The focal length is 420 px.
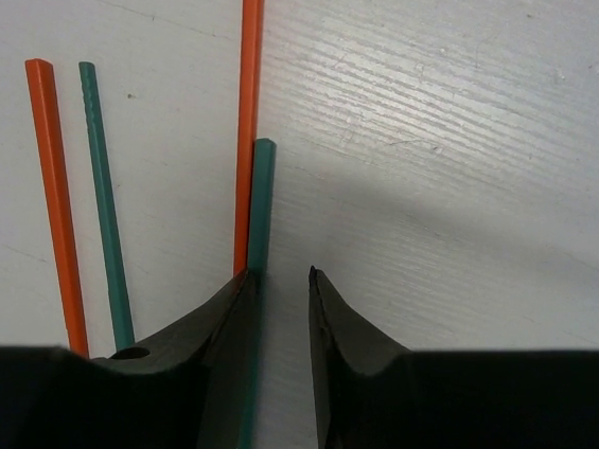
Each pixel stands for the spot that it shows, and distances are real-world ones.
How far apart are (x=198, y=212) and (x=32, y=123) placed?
73mm

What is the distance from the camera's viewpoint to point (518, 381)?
0.105 feet

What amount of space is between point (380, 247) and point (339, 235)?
0.015 metres

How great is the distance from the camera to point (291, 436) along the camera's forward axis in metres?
0.165

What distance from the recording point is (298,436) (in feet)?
0.540

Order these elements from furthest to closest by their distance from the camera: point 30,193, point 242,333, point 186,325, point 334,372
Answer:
point 30,193 > point 242,333 > point 186,325 > point 334,372

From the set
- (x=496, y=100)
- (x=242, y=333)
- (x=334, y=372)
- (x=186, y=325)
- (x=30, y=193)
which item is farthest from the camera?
(x=30, y=193)

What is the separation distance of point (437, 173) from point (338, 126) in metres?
0.038

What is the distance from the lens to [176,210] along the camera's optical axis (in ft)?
0.515

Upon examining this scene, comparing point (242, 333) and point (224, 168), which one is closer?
point (242, 333)

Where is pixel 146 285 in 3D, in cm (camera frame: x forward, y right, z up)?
(16.3, -6.0, -2.4)

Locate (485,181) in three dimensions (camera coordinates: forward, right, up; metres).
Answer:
(0.144, 0.064, 0.015)

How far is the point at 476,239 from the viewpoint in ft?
0.482

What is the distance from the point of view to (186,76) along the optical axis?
0.492ft

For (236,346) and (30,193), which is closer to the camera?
(236,346)

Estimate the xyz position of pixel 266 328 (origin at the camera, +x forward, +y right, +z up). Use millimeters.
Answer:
(159, -13, -40)

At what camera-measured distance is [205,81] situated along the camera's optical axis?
5.89 inches

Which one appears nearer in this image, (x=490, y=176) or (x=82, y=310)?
(x=490, y=176)

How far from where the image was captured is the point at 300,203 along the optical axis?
0.498 ft

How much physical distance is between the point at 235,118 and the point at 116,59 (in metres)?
0.049

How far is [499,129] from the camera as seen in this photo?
141mm
